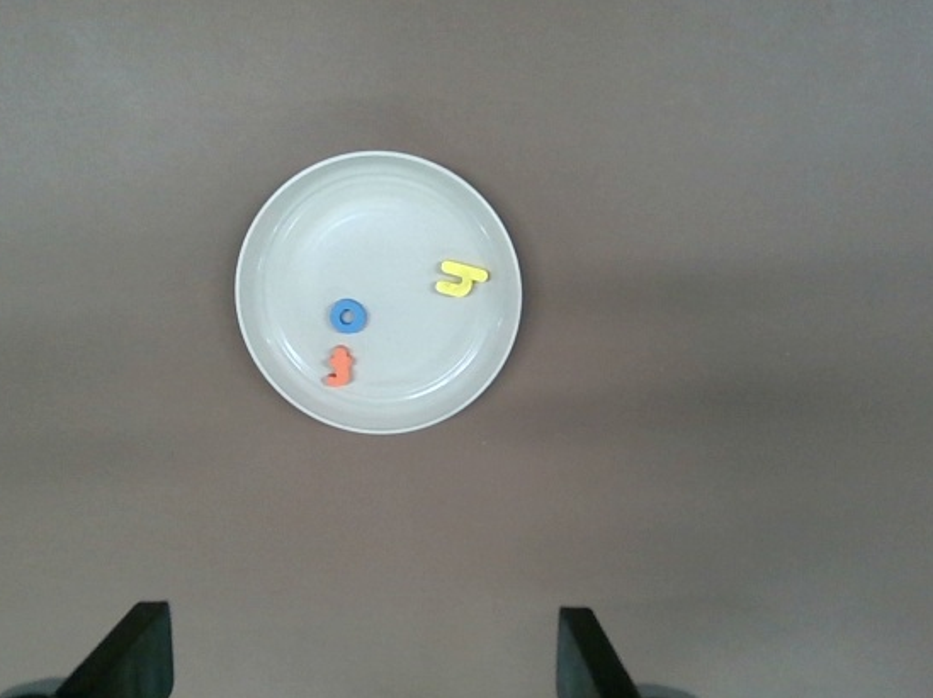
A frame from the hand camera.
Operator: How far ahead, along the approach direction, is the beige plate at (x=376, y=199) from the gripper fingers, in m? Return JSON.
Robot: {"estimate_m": 0.303}
